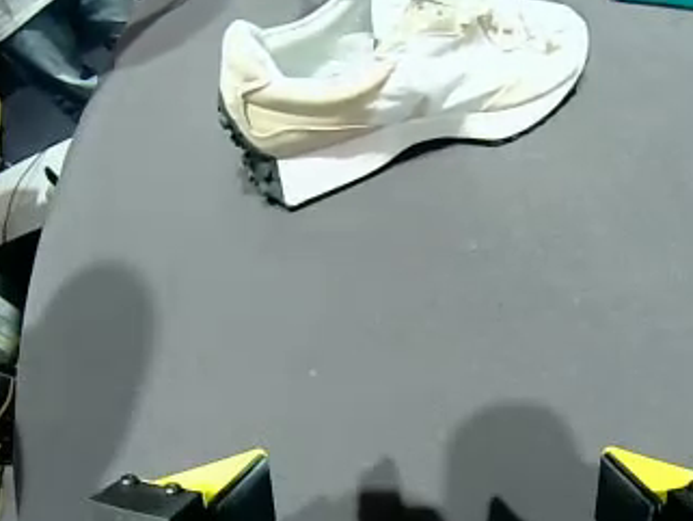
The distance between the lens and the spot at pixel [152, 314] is 295 millimeters.
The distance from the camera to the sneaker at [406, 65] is 254 millimeters.
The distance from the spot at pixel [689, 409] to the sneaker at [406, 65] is 265 millimeters.
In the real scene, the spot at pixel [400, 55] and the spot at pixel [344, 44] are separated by 52 millimeters, point to point.
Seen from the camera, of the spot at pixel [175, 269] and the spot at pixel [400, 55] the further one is the spot at pixel [175, 269].
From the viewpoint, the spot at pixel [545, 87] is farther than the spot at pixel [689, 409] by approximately 95 millimeters.
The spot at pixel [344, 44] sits 282 millimeters from the camera.
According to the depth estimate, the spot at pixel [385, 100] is 264 millimeters from the camera.
